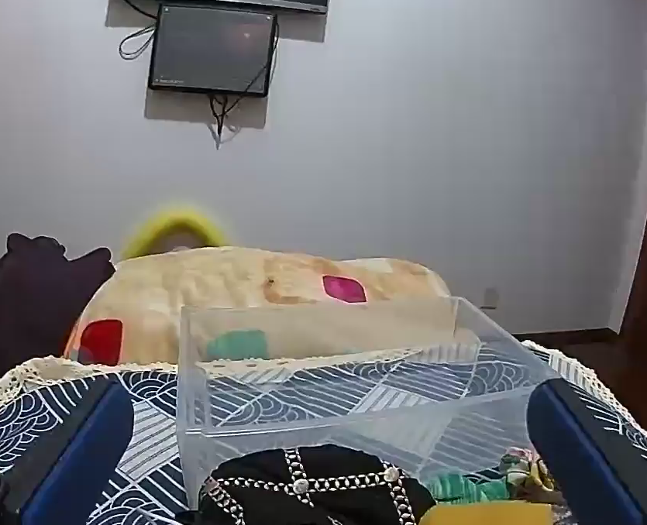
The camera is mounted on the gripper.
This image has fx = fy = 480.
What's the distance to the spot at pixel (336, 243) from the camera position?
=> 1.76 meters
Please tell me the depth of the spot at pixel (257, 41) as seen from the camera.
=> 1.42 meters
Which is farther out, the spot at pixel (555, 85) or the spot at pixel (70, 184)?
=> The spot at pixel (555, 85)
